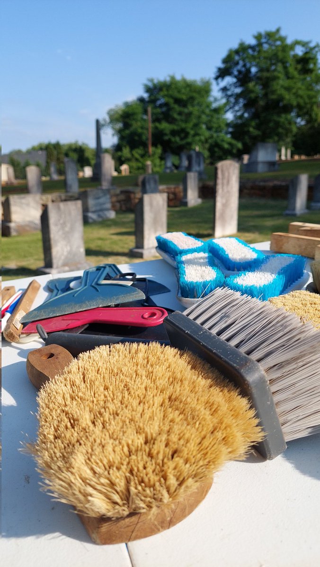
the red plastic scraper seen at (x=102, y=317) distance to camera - 47.4 cm.
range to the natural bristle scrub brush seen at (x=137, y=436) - 27.1 cm.
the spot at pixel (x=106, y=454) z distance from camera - 26.4 cm.
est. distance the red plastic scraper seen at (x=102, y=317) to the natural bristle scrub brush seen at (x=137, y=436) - 21.4 cm.
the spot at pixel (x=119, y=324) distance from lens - 47.1 cm.
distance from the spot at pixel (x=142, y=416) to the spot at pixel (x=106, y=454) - 2.9 cm.
